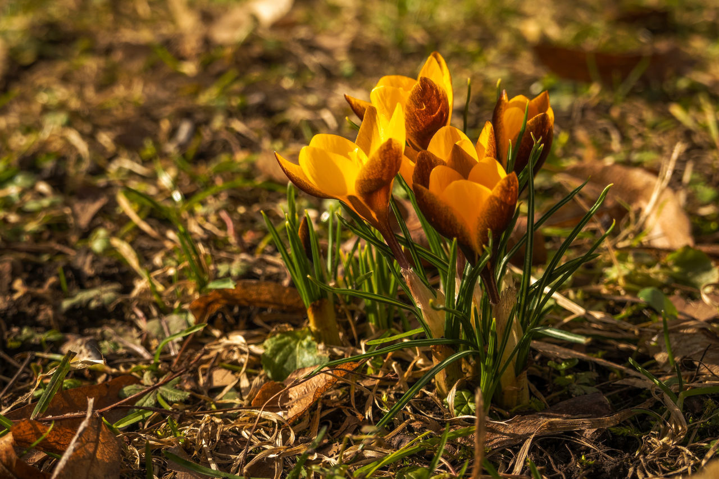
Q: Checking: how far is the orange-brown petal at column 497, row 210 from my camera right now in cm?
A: roughly 21.3 centimetres
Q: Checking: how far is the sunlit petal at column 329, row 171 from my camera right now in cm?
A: roughly 22.3 centimetres
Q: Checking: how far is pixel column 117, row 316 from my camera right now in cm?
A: roughly 34.8 centimetres
